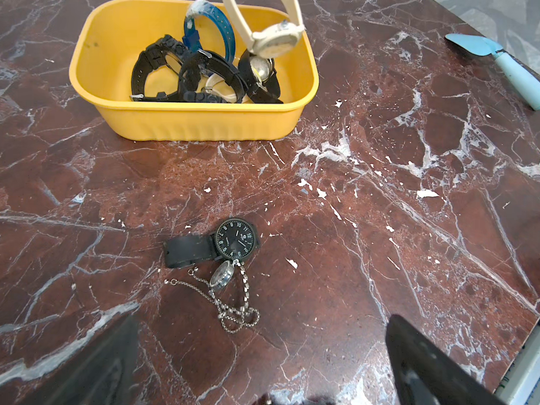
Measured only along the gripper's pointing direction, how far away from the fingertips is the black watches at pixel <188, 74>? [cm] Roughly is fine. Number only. 24
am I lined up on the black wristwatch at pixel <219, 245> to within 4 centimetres No.
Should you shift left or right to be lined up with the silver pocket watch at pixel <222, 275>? left
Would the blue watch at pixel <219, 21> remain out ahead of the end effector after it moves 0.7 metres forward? No.
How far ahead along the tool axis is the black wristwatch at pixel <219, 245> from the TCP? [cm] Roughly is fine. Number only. 12
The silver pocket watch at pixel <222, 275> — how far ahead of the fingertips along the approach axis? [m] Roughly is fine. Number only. 0.09
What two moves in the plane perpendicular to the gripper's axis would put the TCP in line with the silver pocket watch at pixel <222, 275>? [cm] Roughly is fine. 4 to the left, 7 down
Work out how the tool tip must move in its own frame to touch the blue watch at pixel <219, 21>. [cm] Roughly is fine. 5 to the left, 12 up, 27 forward
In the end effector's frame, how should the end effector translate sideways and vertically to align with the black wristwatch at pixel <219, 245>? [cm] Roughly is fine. 4 to the left, 6 down
